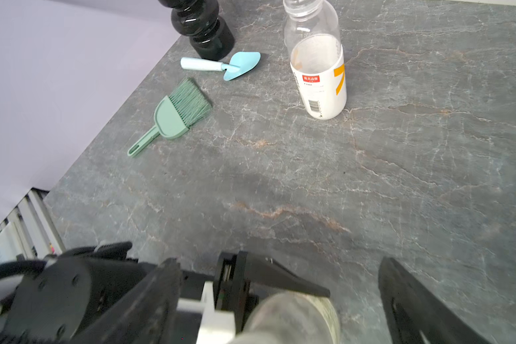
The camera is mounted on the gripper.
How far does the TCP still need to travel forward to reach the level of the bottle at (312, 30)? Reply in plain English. Moving straight along its axis, the tool tip reaches the level of the bottle at (312, 30) after 20.0 centimeters.
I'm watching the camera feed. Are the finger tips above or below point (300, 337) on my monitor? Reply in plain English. In the image, the finger tips are above point (300, 337).
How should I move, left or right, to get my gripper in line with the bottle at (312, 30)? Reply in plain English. Relative to the end effector, the bottle at (312, 30) falls on the right.
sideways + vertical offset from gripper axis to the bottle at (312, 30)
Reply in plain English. The in-plane displacement from the gripper axis to the bottle at (312, 30) amounts to 3.5 centimeters to the right and 8.4 centimeters up.
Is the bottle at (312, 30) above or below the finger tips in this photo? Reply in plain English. In the photo, the bottle at (312, 30) is above the finger tips.
